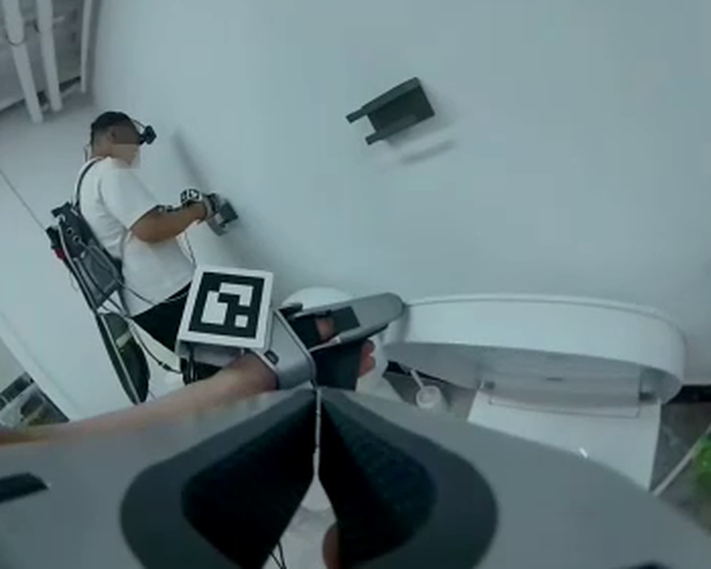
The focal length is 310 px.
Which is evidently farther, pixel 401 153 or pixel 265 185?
pixel 265 185

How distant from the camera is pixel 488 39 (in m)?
0.470

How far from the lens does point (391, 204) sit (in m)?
0.888

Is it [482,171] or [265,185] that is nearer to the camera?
[482,171]

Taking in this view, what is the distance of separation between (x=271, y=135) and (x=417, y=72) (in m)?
0.581

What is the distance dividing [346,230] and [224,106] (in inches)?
27.15

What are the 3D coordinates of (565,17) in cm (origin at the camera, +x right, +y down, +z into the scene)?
(39.4, -45.2, 37.2)

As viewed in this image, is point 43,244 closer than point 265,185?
No

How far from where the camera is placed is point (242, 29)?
28.27 inches

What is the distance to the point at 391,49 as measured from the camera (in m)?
0.580

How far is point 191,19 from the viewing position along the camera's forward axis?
2.534 ft

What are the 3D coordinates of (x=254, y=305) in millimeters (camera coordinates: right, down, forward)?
(-74, 17, 221)

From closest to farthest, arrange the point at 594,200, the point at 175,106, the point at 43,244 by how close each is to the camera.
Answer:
the point at 594,200, the point at 175,106, the point at 43,244

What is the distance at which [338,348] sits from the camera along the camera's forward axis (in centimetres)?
26.8

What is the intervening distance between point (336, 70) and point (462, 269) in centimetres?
66.3

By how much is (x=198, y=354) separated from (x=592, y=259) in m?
0.818

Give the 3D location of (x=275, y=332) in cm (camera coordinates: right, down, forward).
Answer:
(-5.8, 3.6, 22.1)

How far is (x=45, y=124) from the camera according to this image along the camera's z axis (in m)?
1.501

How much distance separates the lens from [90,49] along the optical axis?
48.45 inches

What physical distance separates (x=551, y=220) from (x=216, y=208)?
1.420 metres

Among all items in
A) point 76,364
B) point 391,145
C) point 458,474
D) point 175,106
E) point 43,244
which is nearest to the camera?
point 458,474

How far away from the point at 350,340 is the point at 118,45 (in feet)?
6.717

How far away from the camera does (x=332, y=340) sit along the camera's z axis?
0.250 m
